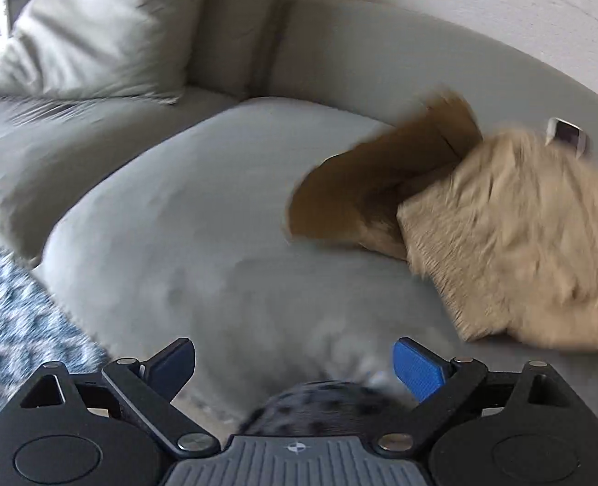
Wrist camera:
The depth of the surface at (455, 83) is 613 millimeters.
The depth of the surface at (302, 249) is 311 millimeters.
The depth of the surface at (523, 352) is 253 millimeters.
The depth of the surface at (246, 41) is 711 millimeters.
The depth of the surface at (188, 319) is 270 millimeters.
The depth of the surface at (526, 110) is 562 millimeters.
